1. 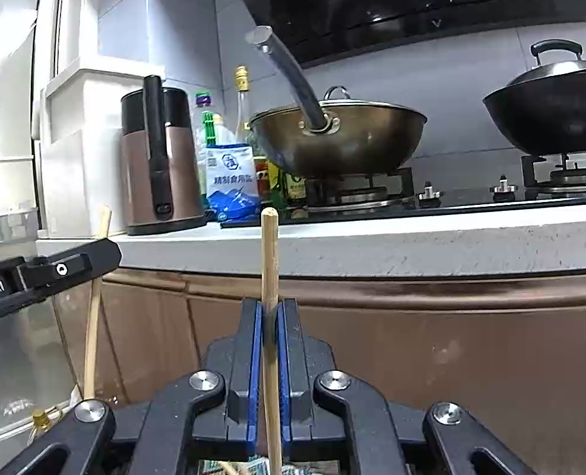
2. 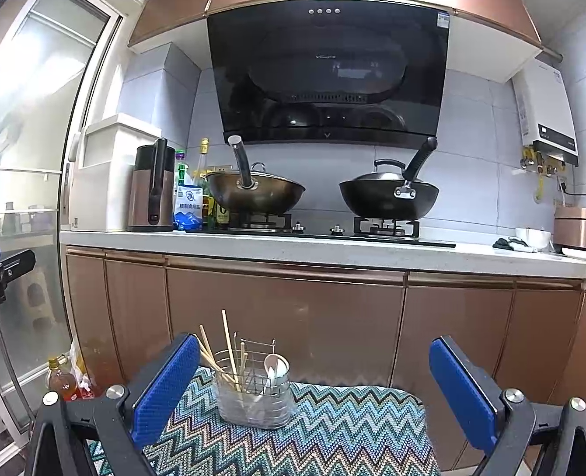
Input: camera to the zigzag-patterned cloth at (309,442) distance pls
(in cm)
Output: 37.6
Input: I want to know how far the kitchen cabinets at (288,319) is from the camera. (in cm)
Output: 57.5
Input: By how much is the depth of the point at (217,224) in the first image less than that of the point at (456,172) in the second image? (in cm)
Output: 36.1
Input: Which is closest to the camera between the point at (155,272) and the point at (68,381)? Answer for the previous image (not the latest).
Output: point at (155,272)
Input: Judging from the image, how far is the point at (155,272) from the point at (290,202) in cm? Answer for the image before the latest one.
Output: 48.0
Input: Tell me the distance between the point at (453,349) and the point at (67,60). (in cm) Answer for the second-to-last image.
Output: 125.5
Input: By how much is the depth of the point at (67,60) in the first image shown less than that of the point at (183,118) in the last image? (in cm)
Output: 23.7
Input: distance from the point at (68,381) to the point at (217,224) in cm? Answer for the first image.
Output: 88.4
